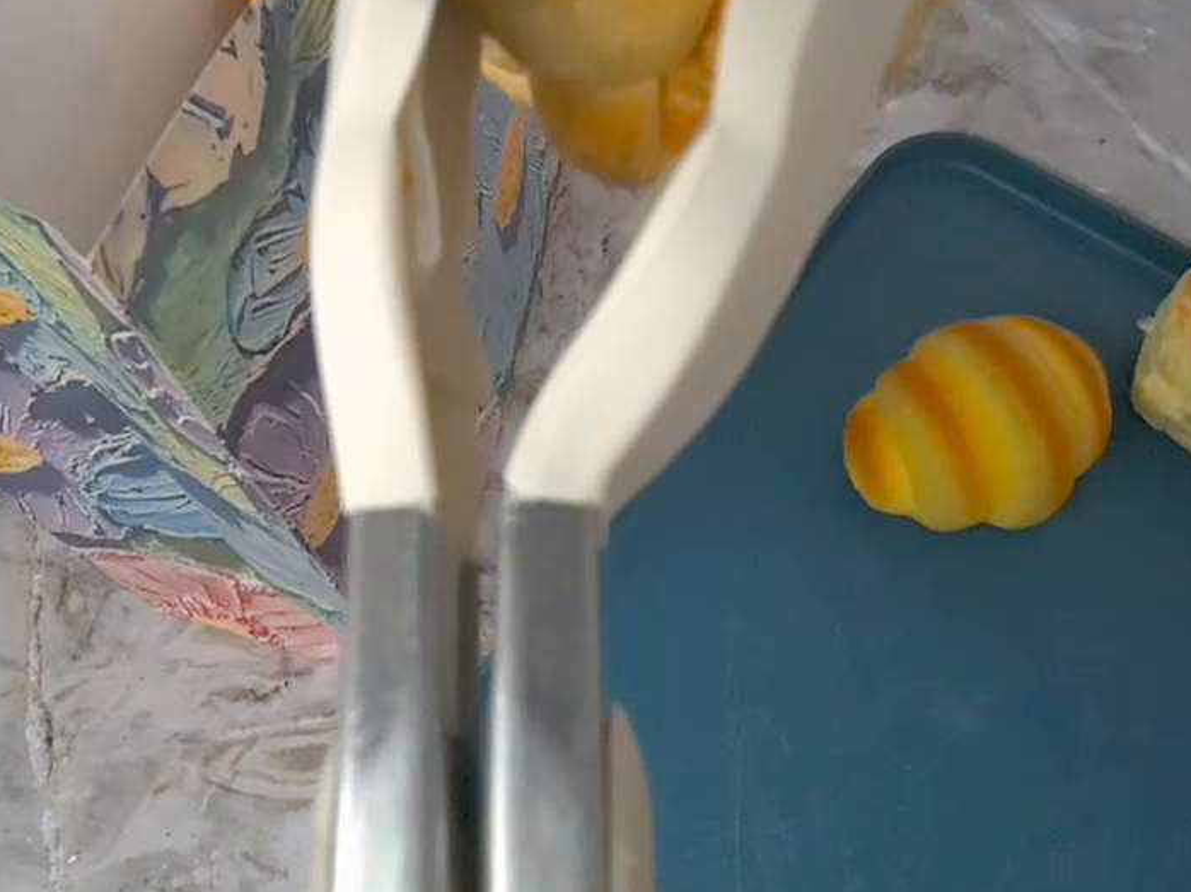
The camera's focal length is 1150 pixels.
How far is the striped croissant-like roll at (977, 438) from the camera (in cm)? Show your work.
Real size ≈ 6.4 cm
Edges: (973, 321), (981, 523)
Size in pixels = √((981 - 973)² + (523 - 321)²) = 202 px
Distance from the camera = focal length × real size / size in pixels = 1150 × 6.4 / 202 = 36.4 cm
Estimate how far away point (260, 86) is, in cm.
19.7
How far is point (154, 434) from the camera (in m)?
0.25
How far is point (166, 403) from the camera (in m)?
0.22
